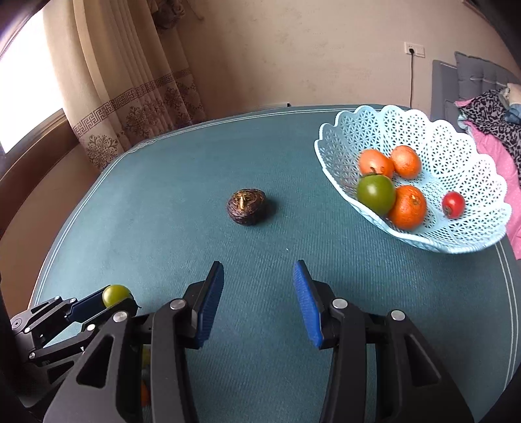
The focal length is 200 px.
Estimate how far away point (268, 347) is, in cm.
12.0
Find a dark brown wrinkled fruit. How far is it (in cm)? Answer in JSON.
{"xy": [246, 204], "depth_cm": 18.8}
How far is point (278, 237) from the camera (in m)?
0.18
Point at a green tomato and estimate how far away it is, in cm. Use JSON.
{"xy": [114, 293], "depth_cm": 12.8}
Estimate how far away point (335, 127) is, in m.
0.20
